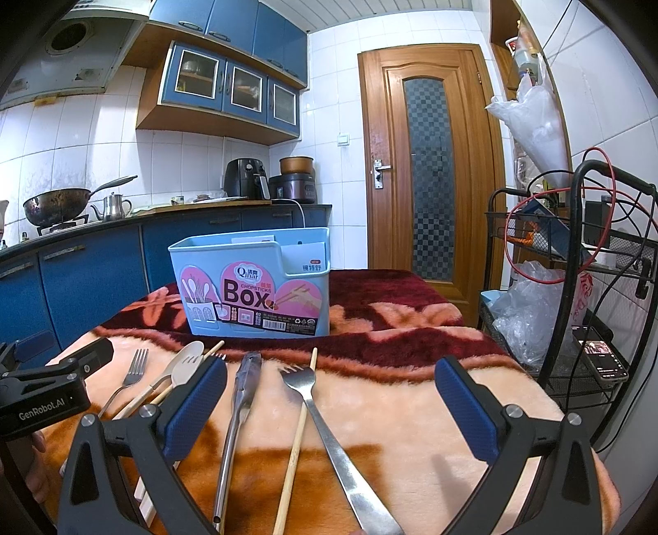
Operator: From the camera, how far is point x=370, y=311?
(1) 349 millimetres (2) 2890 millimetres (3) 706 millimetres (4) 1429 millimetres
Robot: (1) 349 millimetres
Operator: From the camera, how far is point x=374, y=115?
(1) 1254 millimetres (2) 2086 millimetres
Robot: (1) 1254 millimetres
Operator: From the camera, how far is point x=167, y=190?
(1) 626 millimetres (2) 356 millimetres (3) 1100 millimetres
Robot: (3) 1100 millimetres
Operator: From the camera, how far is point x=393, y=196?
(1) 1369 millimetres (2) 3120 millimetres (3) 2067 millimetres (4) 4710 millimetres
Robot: (1) 1369 millimetres
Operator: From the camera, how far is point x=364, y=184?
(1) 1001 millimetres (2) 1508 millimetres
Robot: (2) 1508 millimetres
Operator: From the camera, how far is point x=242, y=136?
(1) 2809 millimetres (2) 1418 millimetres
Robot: (2) 1418 millimetres
